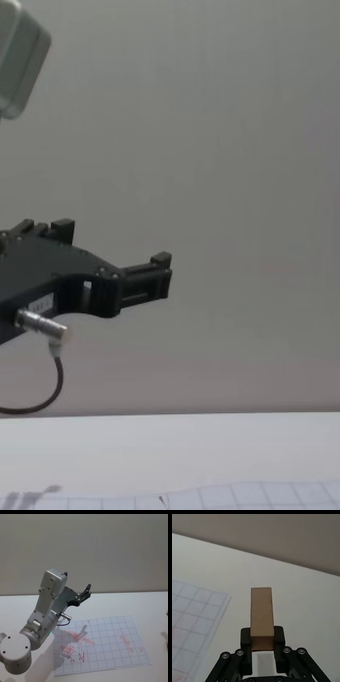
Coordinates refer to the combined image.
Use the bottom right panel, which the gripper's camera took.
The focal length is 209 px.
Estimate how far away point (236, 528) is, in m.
0.46
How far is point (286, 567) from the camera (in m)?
0.41
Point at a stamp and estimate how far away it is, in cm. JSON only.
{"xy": [262, 617], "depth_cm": 16.2}
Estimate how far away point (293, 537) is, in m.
0.43
